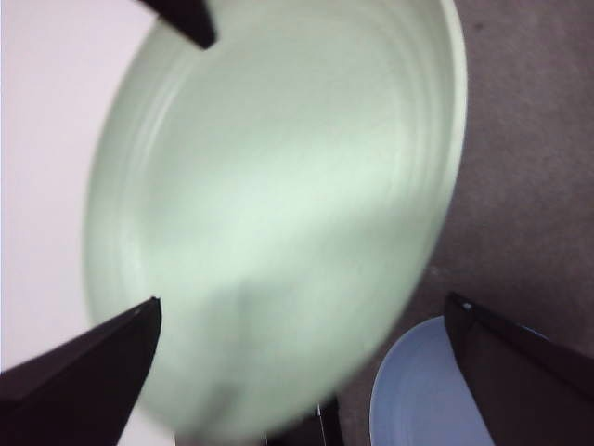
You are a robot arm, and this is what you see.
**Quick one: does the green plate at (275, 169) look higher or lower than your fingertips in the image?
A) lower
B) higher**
B)

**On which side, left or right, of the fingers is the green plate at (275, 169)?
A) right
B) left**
B)

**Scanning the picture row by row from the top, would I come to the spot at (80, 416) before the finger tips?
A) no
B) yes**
A)

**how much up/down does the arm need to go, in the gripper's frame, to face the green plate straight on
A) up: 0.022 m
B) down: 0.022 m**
A)

